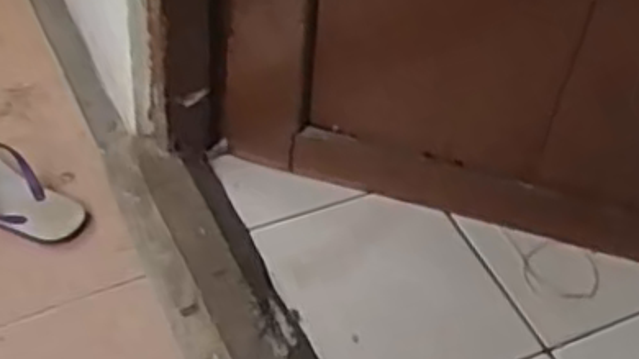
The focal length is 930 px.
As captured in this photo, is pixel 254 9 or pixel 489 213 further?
pixel 489 213

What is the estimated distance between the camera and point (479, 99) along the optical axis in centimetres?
118.7

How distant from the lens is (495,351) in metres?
1.116

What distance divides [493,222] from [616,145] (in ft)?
0.677

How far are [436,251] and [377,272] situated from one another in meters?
0.083

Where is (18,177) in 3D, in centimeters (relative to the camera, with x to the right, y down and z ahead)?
(-39.7, -0.2, 123.2)

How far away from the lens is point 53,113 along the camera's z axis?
1.385 meters

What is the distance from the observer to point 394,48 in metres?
1.180

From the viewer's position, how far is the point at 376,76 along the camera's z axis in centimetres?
119.8

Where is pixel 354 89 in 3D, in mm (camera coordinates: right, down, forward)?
(45, -115, 1202)

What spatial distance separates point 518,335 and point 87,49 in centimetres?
77.3

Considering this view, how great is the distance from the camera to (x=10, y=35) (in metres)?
1.518

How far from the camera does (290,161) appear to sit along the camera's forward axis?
129.6 cm

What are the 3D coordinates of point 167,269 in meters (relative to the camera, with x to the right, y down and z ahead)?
(-0.192, 0.114, 1.177)

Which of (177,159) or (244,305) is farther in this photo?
(177,159)

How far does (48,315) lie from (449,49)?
59.4 centimetres

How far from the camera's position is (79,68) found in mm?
1442

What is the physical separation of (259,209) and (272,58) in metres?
0.204

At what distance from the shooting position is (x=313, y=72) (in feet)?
3.975

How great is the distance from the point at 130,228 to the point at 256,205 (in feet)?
0.556

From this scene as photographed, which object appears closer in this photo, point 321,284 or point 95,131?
point 321,284
